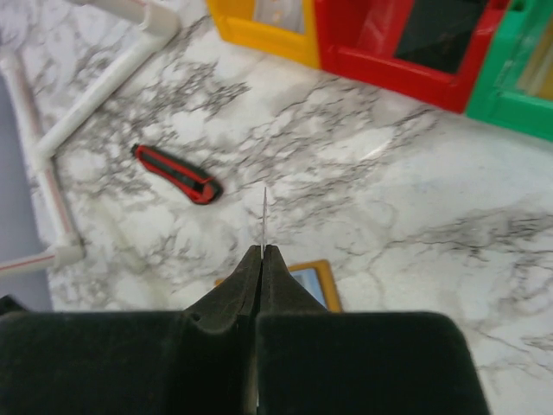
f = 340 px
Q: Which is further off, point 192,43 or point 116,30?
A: Point 116,30.
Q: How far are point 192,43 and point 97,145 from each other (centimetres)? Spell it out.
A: Twenty-four centimetres.
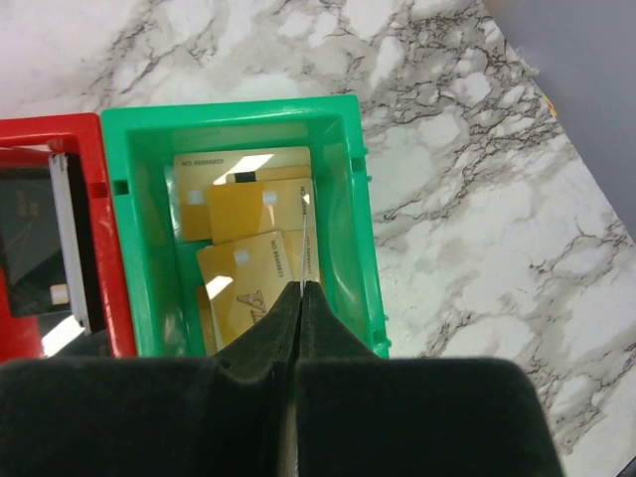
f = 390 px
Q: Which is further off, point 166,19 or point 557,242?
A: Point 557,242.
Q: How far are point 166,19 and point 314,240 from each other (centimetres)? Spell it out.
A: Seventeen centimetres.
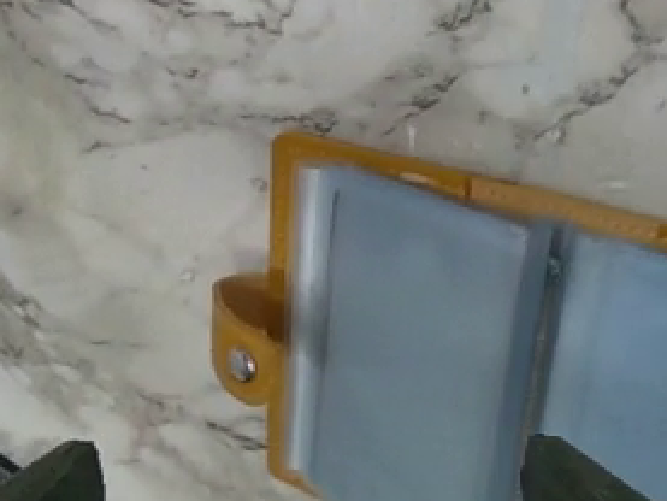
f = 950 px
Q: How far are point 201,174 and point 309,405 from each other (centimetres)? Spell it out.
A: Seven centimetres.
